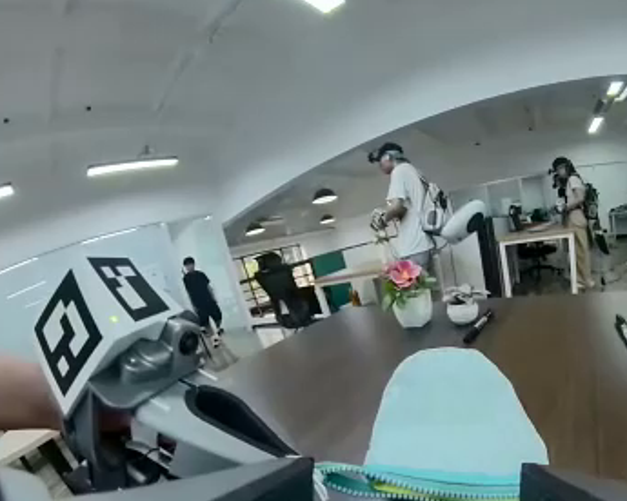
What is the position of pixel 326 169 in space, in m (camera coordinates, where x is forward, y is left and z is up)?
(3.949, -0.143, 1.108)

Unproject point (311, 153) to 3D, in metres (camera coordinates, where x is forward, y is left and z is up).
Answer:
(3.736, 0.059, 1.251)

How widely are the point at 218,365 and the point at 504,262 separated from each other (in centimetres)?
367.9

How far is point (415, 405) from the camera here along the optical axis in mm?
213

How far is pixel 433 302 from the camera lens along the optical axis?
66.8 cm

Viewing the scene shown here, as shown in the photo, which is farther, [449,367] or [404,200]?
[404,200]

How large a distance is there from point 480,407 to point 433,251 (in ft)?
6.173

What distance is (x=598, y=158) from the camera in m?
3.273

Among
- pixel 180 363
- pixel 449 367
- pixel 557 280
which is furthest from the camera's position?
pixel 557 280

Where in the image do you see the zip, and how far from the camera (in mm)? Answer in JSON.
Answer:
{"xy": [420, 487], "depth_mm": 118}

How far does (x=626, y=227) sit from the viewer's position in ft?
9.596

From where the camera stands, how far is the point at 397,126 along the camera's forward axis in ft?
9.386

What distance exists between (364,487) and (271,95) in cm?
461.5

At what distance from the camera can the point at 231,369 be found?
2.179 feet

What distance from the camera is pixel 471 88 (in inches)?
88.81

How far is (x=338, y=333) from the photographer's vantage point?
67.6 centimetres

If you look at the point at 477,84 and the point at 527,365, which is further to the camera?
the point at 477,84

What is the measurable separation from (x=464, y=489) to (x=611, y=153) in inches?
240.99
